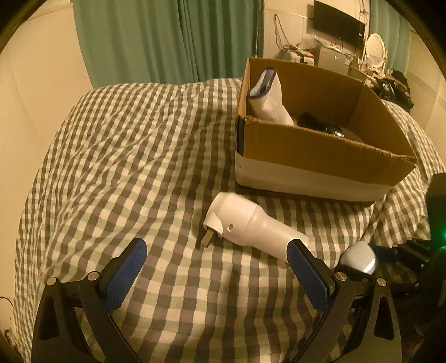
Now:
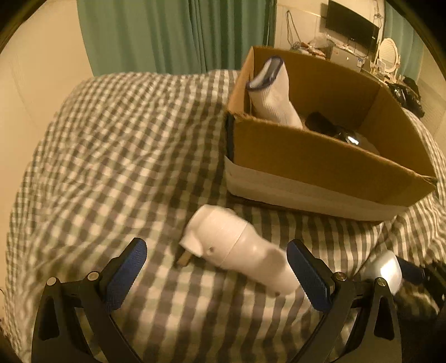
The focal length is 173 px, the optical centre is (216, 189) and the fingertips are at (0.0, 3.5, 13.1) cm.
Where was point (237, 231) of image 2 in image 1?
[249, 211]
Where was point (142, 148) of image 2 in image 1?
[155, 151]
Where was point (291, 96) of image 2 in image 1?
[283, 101]
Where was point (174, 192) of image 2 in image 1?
[190, 186]
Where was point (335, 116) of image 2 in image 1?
[323, 115]
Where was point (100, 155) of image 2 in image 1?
[115, 158]
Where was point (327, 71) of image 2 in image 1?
[314, 76]
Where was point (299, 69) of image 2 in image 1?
[290, 76]
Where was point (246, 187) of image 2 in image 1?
[253, 177]
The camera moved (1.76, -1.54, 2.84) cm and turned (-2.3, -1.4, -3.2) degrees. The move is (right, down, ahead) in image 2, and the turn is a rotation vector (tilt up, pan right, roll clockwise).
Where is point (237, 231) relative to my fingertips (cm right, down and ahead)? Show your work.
In image 1: (249, 211)
Lens distortion: small
Without the rotation = (249, 211) rotated by (2.3, 1.4, 3.2) degrees = (252, 206)
Shift in y = 206 - 231 = -25 px
Pixels from centre = 206 - 189 = 17 px
Depth = (focal length * move down - pixels from centre * move ahead) / shift = (173 * (-1.54) - 17 * 2.84) / (-25) = (-266.42 - 48.28) / (-25) = -314.7 / (-25) = 12.6 cm
Right of the camera = (x - centre x) * depth / focal length = (237 - 216) * 12.6 / 173 = 1.5 cm
Down from the camera = (y - centre y) * depth / focal length = (231 - 189) * 12.6 / 173 = 3.1 cm
Offset = (right, down, depth) - fingertips = (1.5, 3.1, 12.6) - (0.0, 3.5, 13.1) = (1.5, -0.4, -0.5) cm
If I closed now, would that point be between the fingertips? yes
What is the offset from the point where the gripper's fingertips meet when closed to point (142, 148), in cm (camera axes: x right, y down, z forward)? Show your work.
In image 1: (155, 151)
Lens distortion: too large to triangulate
Estimated depth: about 20.2 cm
Right of the camera: about -9.5 cm
Down from the camera: about -5.2 cm
Offset = (right, down, depth) - fingertips = (-9.5, -5.2, 20.2) - (0.0, 3.5, 13.1) = (-9.5, -8.7, 7.1) cm
If I closed now, would that point be between the fingertips? no
